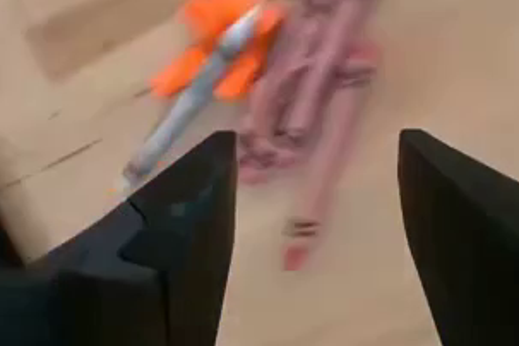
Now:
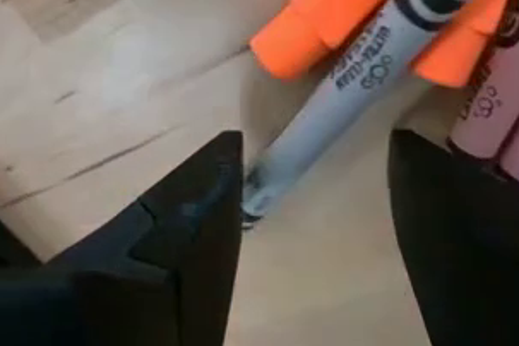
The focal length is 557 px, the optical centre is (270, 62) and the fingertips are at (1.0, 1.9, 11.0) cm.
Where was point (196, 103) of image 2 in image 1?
[120, 121]
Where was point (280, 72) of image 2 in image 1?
[162, 98]
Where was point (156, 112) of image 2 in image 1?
[100, 126]
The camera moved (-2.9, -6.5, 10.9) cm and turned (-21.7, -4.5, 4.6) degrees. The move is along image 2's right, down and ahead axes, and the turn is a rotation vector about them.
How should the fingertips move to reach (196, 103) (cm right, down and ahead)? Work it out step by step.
Match in image 1: (120, 121)
Lens distortion: small
Corrected for the turn = (120, 121) rotated by (21.7, 4.5, -4.6) degrees = (160, -83)
Shift in y = -83 − 103 = -186 px
Pixels from centre = -83 − 62 = -145 px
Depth = (focal length × move down − pixels from centre × move ahead) ÷ shift = (557 × (-6.5) − (-145) × 10.9) ÷ (-186) = (-3620.5 − (-1580.5)) ÷ (-186) = -2040 ÷ (-186) = 11.0 cm
Right of the camera = (x − centre x) × depth ÷ focal length = (196 − 270) × 11.0 ÷ 557 = -1.5 cm
Down from the camera = (y − centre y) × depth ÷ focal length = (103 − 62) × 11.0 ÷ 557 = 0.8 cm
From the fingertips = (right, down, depth) − fingertips = (-1.5, 0.8, 11.0) − (1.0, 1.9, 11.0) = (-2.5, -1.1, 0.0) cm
Between the fingers? maybe
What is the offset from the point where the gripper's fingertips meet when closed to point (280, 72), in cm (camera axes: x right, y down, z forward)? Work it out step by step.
Match in image 1: (162, 98)
Lens distortion: small
Corrected for the turn = (162, 98) rotated by (21.7, 4.5, -4.6) degrees = (198, -111)
Shift in y = -111 − 72 = -183 px
Pixels from centre = -111 − 62 = -173 px
Depth = (focal length × move down − pixels from centre × move ahead) ÷ shift = (557 × (-6.5) − (-173) × 10.9) ÷ (-183) = (-3620.5 − (-1885.7)) ÷ (-183) = -1734.8 ÷ (-183) = 9.5 cm
Right of the camera = (x − centre x) × depth ÷ focal length = (280 − 270) × 9.5 ÷ 557 = 0.2 cm
Down from the camera = (y − centre y) × depth ÷ focal length = (72 − 62) × 9.5 ÷ 557 = 0.2 cm
From the fingertips = (right, down, depth) − fingertips = (0.2, 0.2, 9.5) − (1.0, 1.9, 11.0) = (-0.8, -1.7, -1.5) cm
Between the fingers? no
